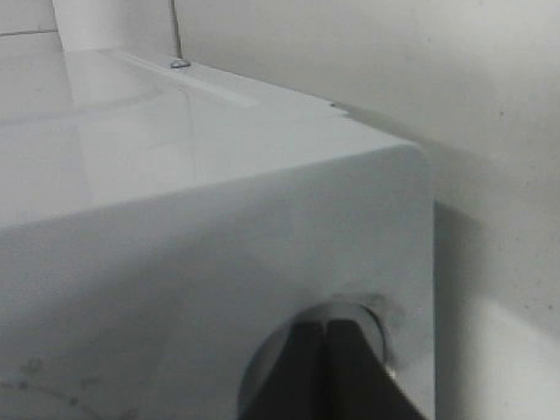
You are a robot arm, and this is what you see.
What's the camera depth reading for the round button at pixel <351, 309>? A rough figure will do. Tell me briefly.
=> I'd say 12 cm.
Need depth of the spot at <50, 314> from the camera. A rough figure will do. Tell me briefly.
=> I'd estimate 9 cm.
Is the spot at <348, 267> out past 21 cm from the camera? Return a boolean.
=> False
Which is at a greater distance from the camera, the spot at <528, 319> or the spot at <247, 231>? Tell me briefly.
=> Farther: the spot at <528, 319>
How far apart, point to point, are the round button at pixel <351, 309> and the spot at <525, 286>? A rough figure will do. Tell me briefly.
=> They're about 4 cm apart.
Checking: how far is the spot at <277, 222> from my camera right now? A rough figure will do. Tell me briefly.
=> Roughly 11 cm from the viewpoint.
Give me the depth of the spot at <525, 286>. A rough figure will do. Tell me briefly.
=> I'd estimate 12 cm.
